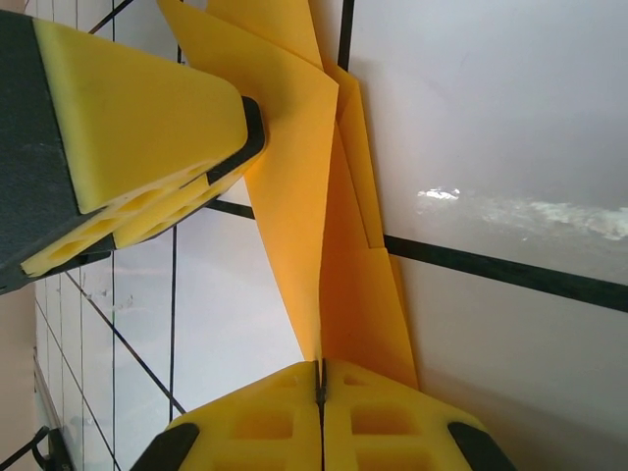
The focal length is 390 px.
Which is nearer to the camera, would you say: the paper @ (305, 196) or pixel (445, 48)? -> pixel (445, 48)
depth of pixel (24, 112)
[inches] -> 2.7
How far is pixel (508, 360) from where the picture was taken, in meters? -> 0.070
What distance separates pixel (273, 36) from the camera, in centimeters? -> 10.6
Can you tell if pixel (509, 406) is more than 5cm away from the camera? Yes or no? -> yes
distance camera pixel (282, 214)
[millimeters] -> 108
